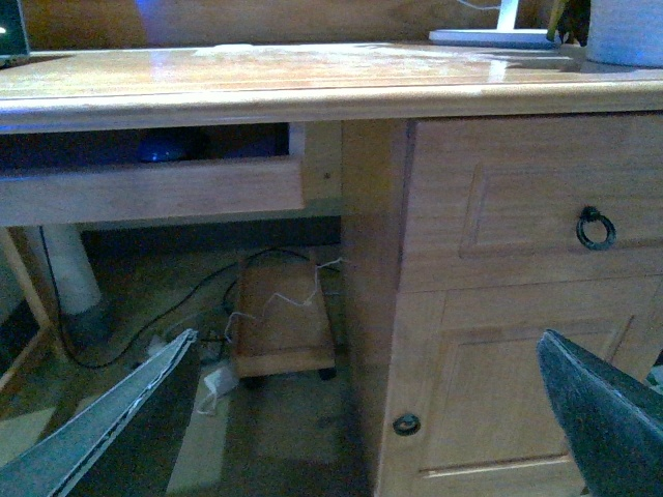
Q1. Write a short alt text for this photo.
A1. A wooden desk with an open drawer, seen between the dark fingers of a gripper.

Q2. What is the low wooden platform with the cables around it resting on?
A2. The floor under the desk

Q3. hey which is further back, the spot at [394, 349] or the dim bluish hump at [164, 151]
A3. spot at [394, 349]

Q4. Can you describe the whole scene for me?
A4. A light wooden desk fills the view, with an open drawer on the left holding a dark blue rounded object and a closed cabinet section with a dark ring pull on the right. Under the desk, a low wooden platform and some loose cables are on the floor. Two dark gripper fingers reach in from the bottom corners.

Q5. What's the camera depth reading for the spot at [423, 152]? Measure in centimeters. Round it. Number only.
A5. 38

